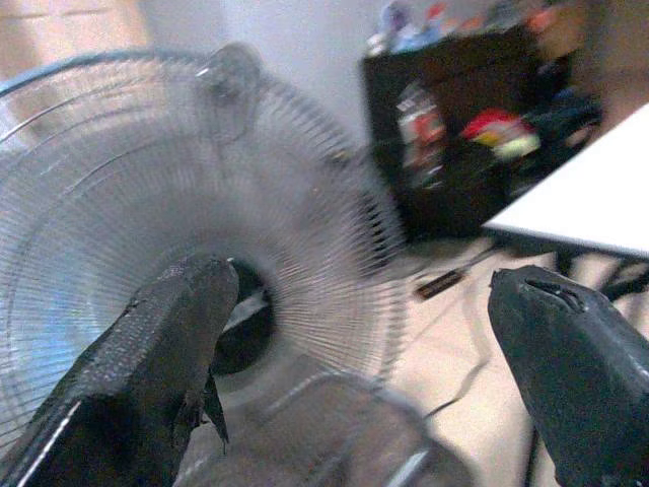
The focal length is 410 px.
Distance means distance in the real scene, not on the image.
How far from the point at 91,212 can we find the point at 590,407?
0.904 feet

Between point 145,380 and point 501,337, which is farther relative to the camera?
point 501,337

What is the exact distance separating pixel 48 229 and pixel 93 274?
37 mm

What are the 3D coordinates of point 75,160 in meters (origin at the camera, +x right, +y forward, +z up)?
(-0.157, 0.256, 0.052)

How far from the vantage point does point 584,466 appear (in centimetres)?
6.7

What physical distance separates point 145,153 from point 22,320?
126 millimetres

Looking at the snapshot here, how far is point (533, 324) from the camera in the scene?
7.8 cm

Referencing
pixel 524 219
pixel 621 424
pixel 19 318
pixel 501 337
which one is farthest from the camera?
pixel 524 219

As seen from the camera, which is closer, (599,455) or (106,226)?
(599,455)

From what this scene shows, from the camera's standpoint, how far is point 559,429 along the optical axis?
7.4 centimetres

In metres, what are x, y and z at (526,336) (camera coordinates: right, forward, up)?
(0.040, 0.082, -0.019)

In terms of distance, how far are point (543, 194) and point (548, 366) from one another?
0.491 metres

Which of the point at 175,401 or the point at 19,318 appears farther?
the point at 19,318

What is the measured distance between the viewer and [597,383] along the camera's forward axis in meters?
0.065

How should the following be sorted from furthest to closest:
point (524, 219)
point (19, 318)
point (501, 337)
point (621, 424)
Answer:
point (524, 219) > point (19, 318) > point (501, 337) > point (621, 424)

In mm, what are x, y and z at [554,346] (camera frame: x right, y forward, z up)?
(41, 73, -19)

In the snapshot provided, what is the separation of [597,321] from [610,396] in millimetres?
11

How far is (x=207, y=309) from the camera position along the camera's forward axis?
0.261 feet

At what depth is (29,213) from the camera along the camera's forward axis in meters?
0.245

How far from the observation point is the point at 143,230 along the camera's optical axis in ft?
0.896

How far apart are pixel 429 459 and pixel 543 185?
0.373 meters

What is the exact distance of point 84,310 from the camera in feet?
0.859

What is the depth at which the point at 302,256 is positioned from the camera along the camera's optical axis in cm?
32.3
